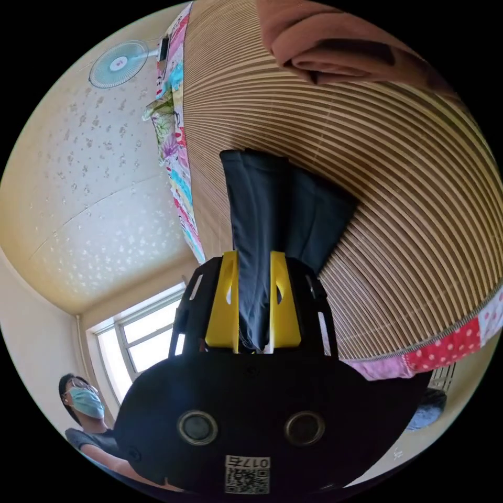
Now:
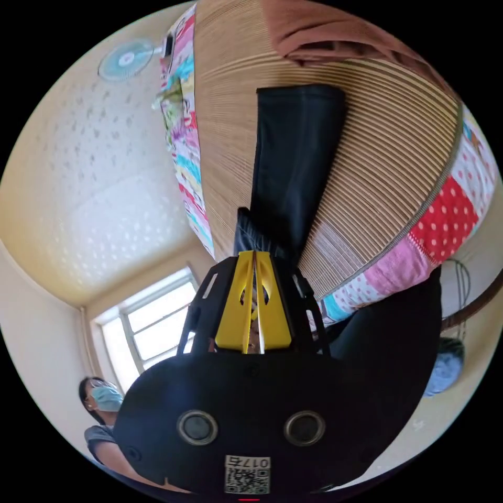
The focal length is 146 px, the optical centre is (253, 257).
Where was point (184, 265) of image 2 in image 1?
[180, 279]
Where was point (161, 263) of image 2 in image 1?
[156, 276]
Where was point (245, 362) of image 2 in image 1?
on the gripper
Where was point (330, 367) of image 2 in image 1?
on the gripper
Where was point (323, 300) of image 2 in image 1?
hidden
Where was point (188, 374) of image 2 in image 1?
on the gripper
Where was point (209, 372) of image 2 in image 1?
on the gripper
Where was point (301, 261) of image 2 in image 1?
hidden
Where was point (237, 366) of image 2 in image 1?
on the gripper
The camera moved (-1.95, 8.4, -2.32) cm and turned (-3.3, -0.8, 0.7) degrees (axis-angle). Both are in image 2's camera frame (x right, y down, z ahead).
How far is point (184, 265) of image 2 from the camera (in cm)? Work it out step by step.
In image 1: (180, 279)
Lens distortion: too large to triangulate
Depth by eye ≈ 169.6 cm
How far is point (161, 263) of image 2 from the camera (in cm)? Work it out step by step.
In image 1: (156, 276)
Lens distortion: too large to triangulate
Depth by eye ≈ 167.7 cm
